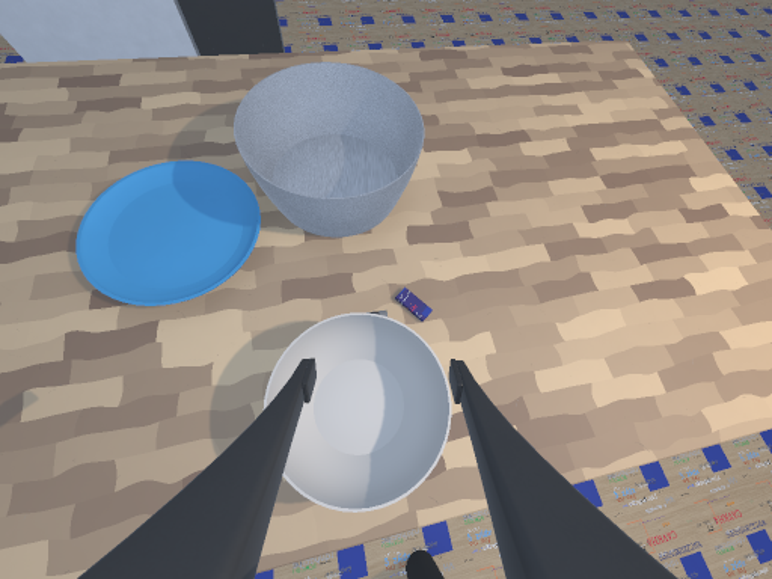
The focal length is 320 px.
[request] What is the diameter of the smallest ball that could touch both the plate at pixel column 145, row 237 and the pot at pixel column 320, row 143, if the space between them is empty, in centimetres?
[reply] 2.0
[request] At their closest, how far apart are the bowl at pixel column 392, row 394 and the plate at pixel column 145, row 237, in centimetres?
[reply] 15.2
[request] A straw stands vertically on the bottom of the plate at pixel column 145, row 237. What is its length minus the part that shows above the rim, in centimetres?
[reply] 1.5
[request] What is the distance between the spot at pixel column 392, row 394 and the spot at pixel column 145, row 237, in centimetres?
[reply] 42.4
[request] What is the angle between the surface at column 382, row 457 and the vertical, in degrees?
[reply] 49
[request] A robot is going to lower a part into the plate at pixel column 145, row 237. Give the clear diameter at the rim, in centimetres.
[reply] 23.8
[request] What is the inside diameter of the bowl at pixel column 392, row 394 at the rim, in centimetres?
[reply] 19.5
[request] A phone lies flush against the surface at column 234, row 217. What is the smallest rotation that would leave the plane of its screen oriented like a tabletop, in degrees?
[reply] 1
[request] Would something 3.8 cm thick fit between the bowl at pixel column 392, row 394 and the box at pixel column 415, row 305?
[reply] Yes.
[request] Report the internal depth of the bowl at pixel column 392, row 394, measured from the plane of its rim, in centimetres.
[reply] 7.0
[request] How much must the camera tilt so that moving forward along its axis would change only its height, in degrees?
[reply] 23
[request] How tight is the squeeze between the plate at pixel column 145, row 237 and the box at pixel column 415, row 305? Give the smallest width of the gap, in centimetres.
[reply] 21.7
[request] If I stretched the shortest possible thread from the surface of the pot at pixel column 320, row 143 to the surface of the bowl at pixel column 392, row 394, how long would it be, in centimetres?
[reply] 13.2
